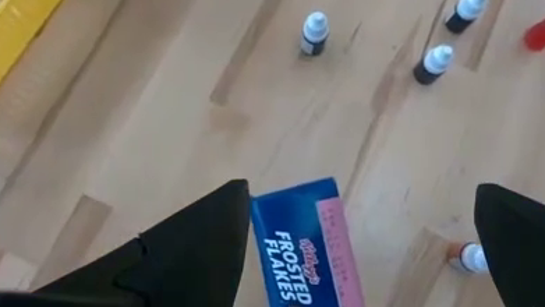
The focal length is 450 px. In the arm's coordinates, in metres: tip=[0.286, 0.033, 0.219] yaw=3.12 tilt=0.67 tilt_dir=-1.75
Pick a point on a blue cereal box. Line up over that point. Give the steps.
Blue cereal box: pixel (308, 271)
Spot straight below the gripper: (321, 230)
Error right in the image ≈ -0.006 m
Error up in the image ≈ -0.017 m
Image right, in the arm's axes = (cos(yaw), sin(yaw)) = (cos(3.12), sin(3.12)) = (-1.000, 0.022)
Image up, in the arm's axes = (-sin(yaw), cos(yaw)) = (-0.022, -1.000)
Move = error right × image right + error up × image up = -0.006 × (-1.000, 0.022) + (-0.017) × (-0.022, -1.000) = (0.006, 0.017) m
Goal = tip + move = (0.286, 0.033) + (0.006, 0.017) = (0.292, 0.050) m
Length of the move = √(0.006² + 0.017²) = 0.018 m
Lined up already (within 0.02 m)? 0.018 < 0.02, so yes
